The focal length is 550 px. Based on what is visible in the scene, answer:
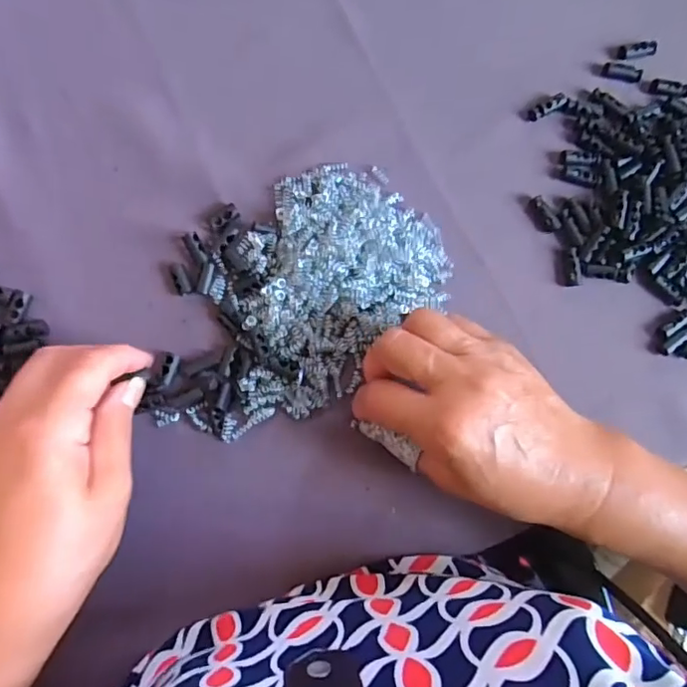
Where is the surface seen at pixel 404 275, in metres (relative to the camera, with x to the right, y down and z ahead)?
(0.036, -0.040, 0.325)

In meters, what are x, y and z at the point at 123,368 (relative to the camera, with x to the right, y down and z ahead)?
(-0.109, 0.013, 0.275)

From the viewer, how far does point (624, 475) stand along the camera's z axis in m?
0.27

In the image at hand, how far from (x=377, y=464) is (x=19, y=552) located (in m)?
0.19

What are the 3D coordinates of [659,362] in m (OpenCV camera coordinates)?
(0.206, 0.013, 0.361)

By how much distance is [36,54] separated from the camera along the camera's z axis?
0.32m

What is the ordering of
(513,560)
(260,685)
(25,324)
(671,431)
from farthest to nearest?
(513,560), (671,431), (25,324), (260,685)

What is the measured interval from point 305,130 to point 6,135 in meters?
0.17

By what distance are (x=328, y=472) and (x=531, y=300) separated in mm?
166

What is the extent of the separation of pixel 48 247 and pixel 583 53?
360mm

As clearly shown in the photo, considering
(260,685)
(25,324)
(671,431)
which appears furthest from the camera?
(671,431)

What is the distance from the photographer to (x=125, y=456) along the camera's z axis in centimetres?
26.3

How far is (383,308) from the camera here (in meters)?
0.33

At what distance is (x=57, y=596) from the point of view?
22.8 cm

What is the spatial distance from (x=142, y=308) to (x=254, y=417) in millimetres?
90

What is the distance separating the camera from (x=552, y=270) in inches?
13.90

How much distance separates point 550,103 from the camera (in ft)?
1.16

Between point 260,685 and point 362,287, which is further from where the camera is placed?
point 362,287

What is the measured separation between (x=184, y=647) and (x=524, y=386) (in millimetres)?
221

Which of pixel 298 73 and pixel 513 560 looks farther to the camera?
pixel 513 560

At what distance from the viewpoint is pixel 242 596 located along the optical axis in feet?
1.01

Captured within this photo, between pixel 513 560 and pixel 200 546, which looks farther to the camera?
pixel 513 560

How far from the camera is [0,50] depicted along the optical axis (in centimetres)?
31.9
